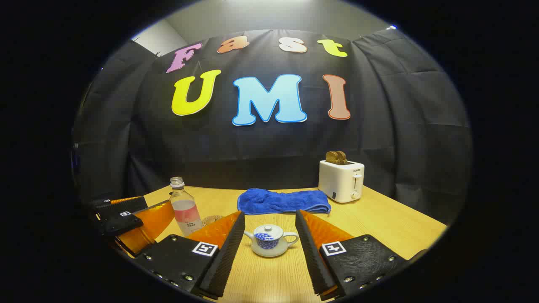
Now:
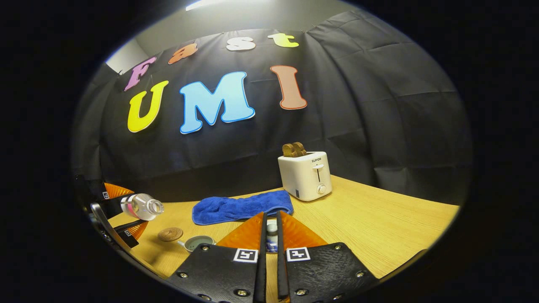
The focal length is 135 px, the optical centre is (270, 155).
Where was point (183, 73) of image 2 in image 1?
[235, 65]
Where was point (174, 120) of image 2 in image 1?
[226, 111]
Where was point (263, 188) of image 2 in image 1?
[299, 186]
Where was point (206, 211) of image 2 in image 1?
[252, 202]
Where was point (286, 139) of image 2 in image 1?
[328, 145]
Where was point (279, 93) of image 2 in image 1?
[328, 101]
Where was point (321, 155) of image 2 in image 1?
[360, 167]
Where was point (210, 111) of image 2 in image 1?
[265, 108]
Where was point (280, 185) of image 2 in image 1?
[315, 185]
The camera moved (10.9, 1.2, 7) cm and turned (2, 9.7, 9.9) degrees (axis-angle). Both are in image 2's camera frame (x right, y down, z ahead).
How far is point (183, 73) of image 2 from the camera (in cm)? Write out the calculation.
Same point in image 1: (235, 65)
Lens distortion: too large to triangulate
Depth ≈ 57.7 cm
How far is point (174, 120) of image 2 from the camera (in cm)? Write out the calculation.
Same point in image 1: (226, 111)
Lens distortion: too large to triangulate
Depth ≈ 56.1 cm
